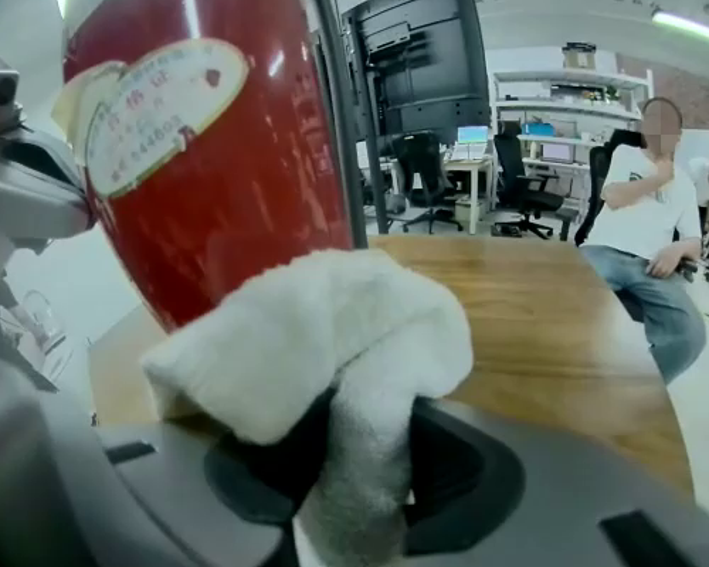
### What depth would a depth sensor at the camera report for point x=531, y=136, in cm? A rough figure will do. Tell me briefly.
Estimated at 168 centimetres.

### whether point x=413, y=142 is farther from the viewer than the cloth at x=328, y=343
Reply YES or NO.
YES.

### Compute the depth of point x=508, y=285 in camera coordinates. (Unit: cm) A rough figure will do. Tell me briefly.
I'd say 26 centimetres.

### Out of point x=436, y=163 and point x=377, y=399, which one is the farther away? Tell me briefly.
Point x=436, y=163 is further.

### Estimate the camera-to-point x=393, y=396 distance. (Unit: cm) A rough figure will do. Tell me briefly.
The camera is 8 centimetres from point x=393, y=396.

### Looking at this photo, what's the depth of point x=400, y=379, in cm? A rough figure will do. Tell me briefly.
Somewhere near 8 centimetres.

